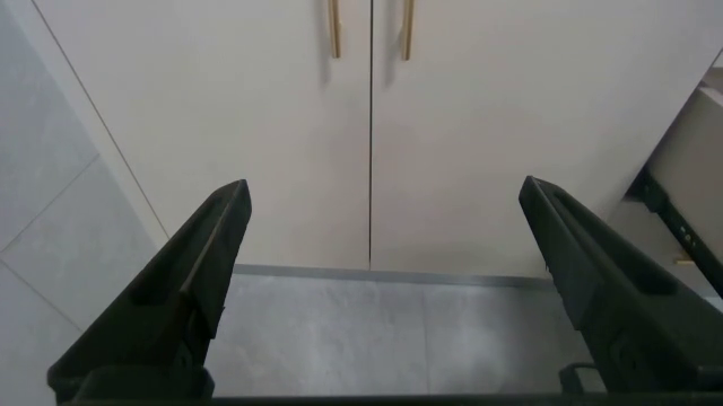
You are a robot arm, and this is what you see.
Of the grey tiled floor at (373, 327) and the white cabinet doors at (226, 113), the one sitting further away is the grey tiled floor.
Measured from the camera, pixel (478, 315) is thirty inches away.
The distance between the camera and pixel (481, 156) comes out to twenty-one inches.
